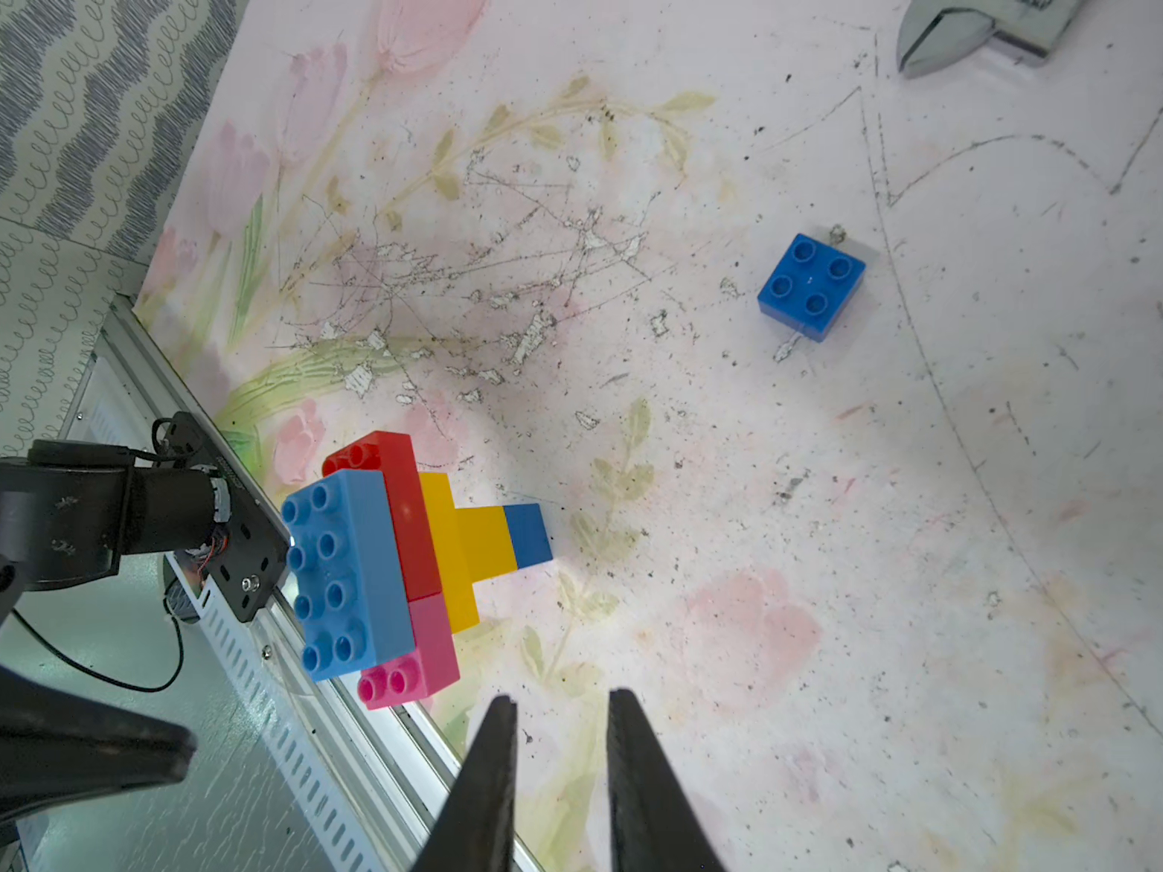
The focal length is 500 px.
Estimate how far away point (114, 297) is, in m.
0.562
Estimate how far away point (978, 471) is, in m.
0.203
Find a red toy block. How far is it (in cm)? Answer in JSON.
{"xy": [380, 451], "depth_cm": 20.6}
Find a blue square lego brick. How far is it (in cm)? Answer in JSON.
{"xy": [350, 606], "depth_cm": 17.1}
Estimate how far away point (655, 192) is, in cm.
27.6
